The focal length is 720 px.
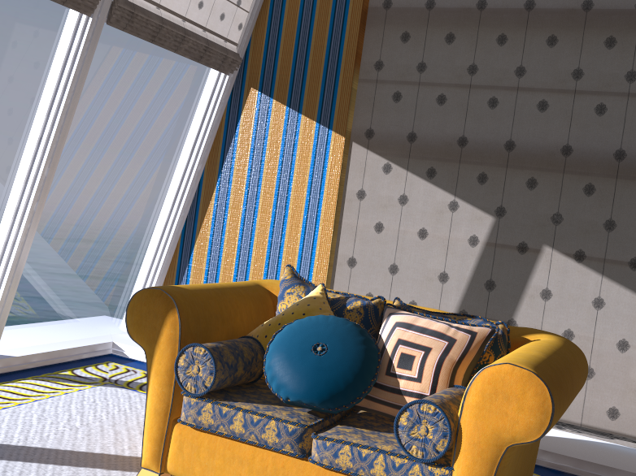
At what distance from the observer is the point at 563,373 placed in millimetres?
2657

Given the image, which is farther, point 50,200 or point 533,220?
point 50,200

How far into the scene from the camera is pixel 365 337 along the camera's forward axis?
2971 mm

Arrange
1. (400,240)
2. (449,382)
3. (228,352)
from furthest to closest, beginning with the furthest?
1. (400,240)
2. (228,352)
3. (449,382)

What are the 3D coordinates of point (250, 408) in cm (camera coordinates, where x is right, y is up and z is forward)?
(-27, -68, 291)

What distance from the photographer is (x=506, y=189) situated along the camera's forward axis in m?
4.58

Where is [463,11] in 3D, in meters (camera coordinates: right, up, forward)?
(0.96, 1.50, 4.72)

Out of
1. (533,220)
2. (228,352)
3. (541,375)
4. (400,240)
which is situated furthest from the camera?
(400,240)

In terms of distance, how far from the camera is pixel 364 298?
3.37m

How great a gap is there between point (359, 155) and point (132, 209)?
84.9 ft

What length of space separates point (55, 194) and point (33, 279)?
11.0 feet

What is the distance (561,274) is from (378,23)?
82.9 inches

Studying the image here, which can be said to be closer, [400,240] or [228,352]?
[228,352]

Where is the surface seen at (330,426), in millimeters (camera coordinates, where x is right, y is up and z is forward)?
(52, -757, 2915)

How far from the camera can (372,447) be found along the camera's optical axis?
2640 millimetres

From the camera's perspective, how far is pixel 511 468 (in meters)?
2.60

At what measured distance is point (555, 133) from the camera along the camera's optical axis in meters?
4.45

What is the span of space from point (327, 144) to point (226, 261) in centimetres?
117

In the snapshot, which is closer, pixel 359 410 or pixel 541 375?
pixel 541 375

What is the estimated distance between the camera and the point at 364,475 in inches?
104

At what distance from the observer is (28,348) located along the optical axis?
4.81 metres

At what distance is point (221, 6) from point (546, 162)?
7.98ft

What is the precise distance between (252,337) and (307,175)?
6.82 ft
